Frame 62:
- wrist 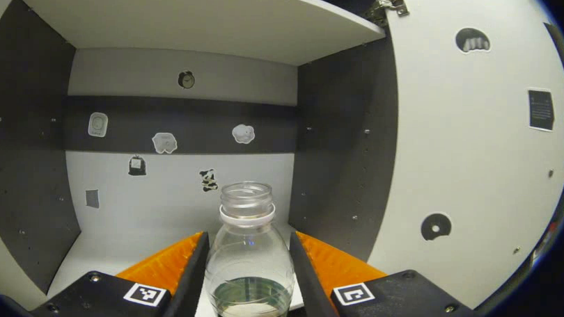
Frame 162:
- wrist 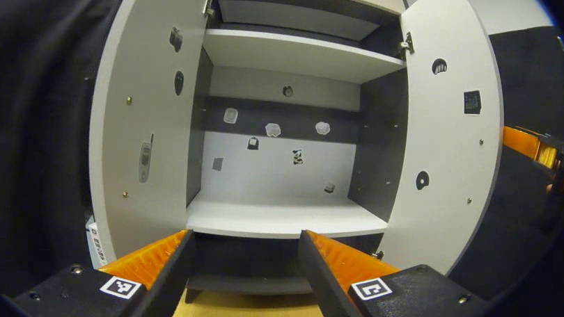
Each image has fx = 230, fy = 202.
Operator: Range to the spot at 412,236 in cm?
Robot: around 36.5 cm
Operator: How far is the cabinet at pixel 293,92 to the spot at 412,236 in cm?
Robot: around 55.0 cm
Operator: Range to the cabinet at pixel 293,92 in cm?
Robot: around 65.2 cm
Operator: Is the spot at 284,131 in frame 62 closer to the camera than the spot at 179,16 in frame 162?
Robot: no
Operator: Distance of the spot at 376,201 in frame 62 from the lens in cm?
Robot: around 30.1 cm
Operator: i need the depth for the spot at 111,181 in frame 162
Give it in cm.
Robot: around 14.0 cm
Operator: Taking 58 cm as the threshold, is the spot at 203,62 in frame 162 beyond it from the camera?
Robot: no
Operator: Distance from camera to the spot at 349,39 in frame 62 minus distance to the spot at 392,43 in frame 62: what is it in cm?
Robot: around 5.0 cm
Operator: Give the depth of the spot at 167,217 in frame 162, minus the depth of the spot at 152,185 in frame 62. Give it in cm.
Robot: -8.6 cm
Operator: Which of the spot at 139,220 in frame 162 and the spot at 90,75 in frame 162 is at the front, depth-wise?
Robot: the spot at 139,220 in frame 162
